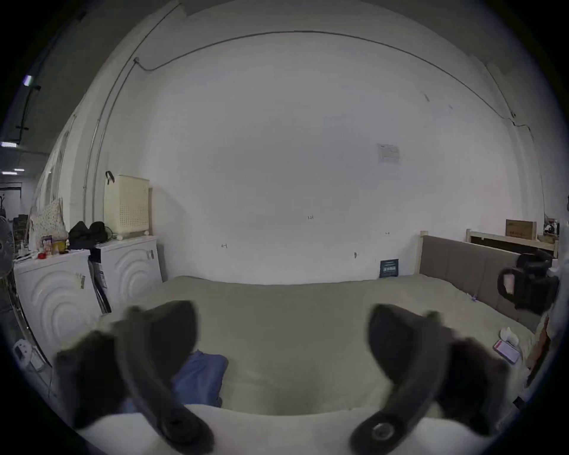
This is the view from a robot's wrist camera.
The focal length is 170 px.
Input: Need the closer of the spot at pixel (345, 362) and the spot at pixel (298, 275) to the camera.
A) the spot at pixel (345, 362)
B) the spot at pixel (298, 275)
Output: A)
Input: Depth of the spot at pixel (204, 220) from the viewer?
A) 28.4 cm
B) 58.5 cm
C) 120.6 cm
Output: C)
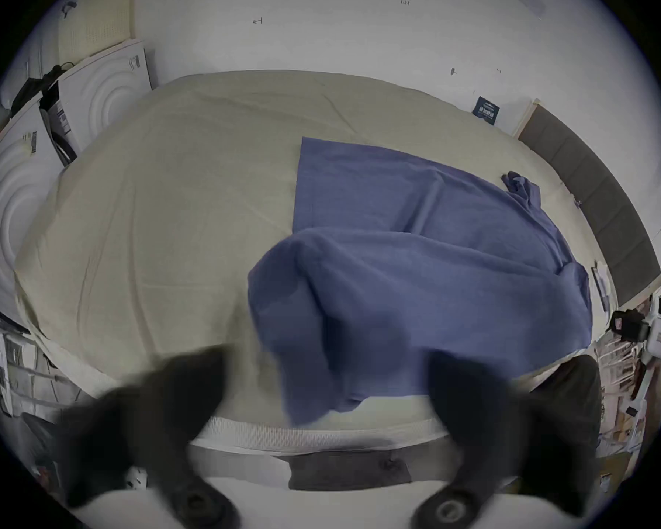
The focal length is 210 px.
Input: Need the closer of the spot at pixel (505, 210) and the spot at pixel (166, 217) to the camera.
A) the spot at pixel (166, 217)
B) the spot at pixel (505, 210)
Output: A)
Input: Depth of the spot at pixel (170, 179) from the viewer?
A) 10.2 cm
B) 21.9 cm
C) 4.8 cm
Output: B)
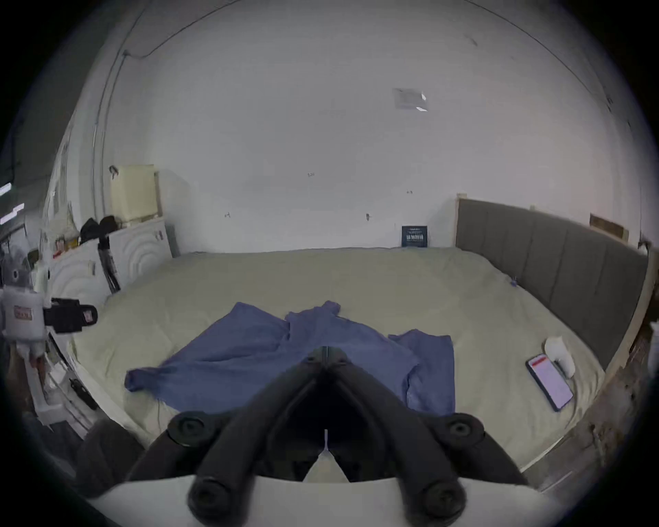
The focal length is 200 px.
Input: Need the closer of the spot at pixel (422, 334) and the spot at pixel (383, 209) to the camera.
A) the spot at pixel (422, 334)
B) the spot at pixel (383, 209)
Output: A)
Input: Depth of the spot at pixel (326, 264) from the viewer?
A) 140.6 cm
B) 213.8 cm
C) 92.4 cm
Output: C)
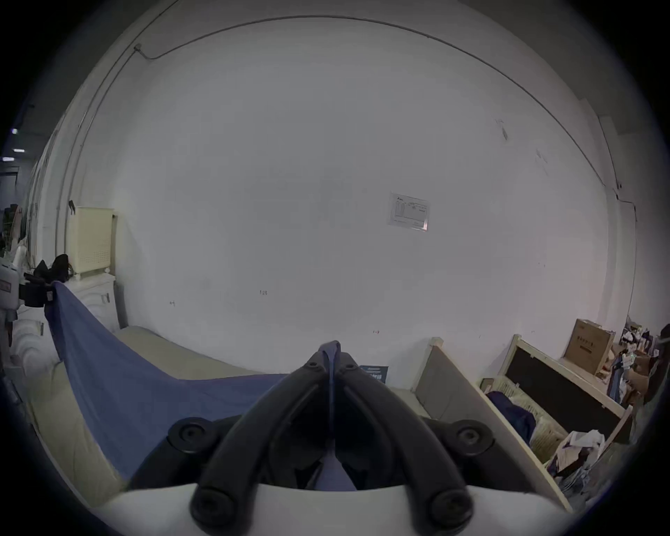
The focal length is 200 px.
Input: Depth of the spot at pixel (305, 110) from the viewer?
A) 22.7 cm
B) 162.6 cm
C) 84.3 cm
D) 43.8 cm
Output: C)
